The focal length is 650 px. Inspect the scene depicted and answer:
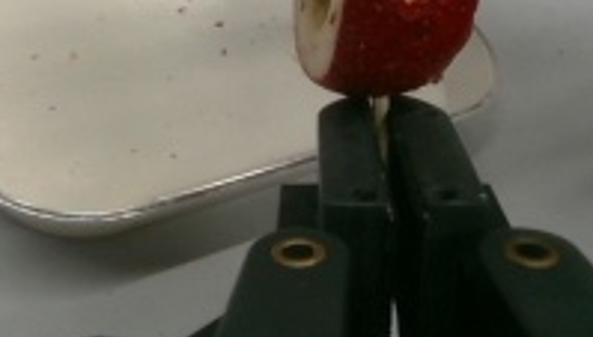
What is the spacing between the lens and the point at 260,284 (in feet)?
0.22

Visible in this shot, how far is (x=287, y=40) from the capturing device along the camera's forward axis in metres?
0.19

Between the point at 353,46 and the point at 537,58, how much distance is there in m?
0.17

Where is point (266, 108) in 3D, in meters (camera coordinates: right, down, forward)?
(-0.008, -0.016, 0.174)

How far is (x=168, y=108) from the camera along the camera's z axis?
0.540 feet

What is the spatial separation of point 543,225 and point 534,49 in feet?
0.27

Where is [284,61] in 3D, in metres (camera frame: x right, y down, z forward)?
(-0.003, -0.032, 0.188)

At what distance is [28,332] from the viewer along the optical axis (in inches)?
4.96

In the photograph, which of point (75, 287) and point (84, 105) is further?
point (84, 105)

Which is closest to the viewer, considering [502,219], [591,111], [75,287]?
[502,219]

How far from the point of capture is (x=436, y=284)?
3.02 inches

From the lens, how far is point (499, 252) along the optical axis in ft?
0.23

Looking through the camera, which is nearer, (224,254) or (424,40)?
(424,40)

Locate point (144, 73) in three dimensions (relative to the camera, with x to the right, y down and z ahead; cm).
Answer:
(-4.0, -2.5, 16.9)

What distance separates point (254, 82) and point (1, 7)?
70 mm

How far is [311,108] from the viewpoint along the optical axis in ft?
0.59

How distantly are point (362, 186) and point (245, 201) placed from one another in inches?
3.11

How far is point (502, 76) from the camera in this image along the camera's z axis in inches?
8.68

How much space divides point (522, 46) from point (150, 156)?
5.90 inches

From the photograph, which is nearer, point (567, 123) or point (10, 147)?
point (10, 147)

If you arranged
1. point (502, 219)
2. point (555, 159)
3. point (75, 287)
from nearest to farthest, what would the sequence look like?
point (502, 219) < point (75, 287) < point (555, 159)

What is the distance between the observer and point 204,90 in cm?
17.2

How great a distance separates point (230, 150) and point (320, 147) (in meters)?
0.07
